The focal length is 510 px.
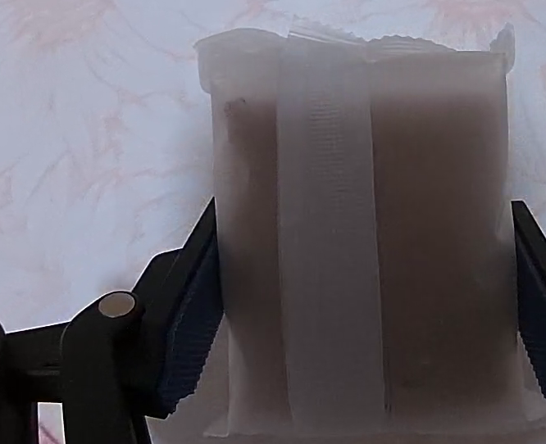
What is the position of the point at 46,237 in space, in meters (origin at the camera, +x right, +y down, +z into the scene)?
(-0.069, 0.009, 0.145)

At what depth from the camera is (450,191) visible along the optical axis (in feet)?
0.320

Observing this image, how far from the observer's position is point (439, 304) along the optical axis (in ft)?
0.325

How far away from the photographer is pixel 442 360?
10.0cm

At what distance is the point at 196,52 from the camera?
14.1 centimetres

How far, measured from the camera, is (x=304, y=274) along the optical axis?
0.323 ft

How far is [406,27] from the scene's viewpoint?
134 mm

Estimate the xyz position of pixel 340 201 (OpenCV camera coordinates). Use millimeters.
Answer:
(13, -4, 96)

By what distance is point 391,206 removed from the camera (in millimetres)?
96

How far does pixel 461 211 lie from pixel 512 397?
1.86 inches

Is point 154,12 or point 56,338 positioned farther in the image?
point 154,12

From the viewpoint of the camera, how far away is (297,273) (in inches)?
3.89

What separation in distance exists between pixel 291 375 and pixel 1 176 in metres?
0.108

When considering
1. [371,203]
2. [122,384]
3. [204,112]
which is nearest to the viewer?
[122,384]

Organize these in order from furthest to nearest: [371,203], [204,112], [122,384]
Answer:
[204,112], [371,203], [122,384]

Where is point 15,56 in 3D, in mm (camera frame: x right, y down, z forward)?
(-88, -48, 147)

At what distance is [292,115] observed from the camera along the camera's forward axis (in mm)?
98

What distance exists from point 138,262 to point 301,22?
0.084m

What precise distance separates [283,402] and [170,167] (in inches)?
2.80

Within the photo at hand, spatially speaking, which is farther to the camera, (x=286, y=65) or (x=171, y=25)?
(x=171, y=25)

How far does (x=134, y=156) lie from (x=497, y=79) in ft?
0.327

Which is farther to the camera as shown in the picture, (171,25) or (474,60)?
(171,25)

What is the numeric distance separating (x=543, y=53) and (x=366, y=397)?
11.1 centimetres
